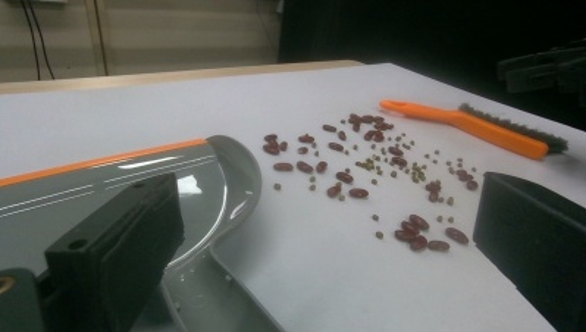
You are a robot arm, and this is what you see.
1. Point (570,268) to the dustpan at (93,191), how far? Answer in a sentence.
As the crow flies, point (570,268) to the dustpan at (93,191) is 244 millimeters.
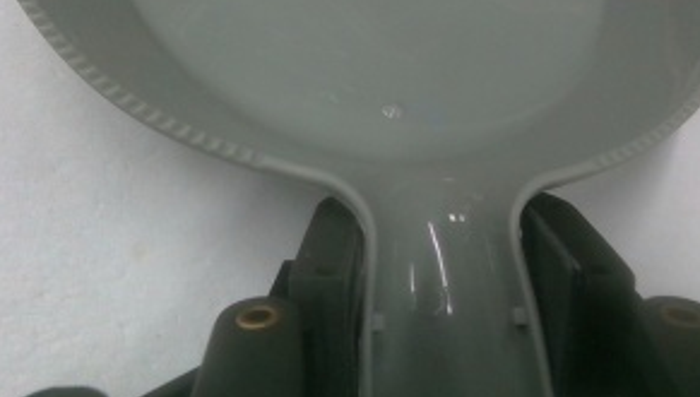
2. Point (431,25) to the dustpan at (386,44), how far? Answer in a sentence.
As the crow flies, point (431,25) to the dustpan at (386,44) is 14 millimeters.
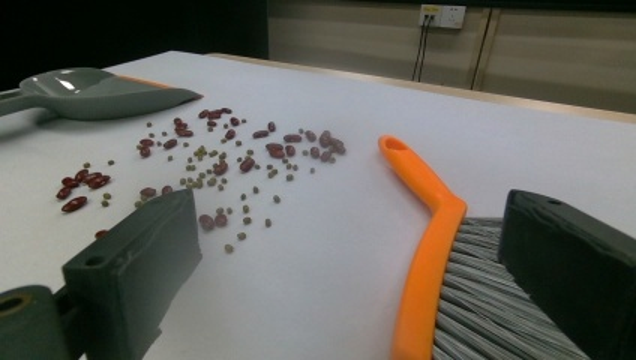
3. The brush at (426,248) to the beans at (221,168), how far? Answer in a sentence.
As the crow flies, the brush at (426,248) to the beans at (221,168) is 170 millimeters.
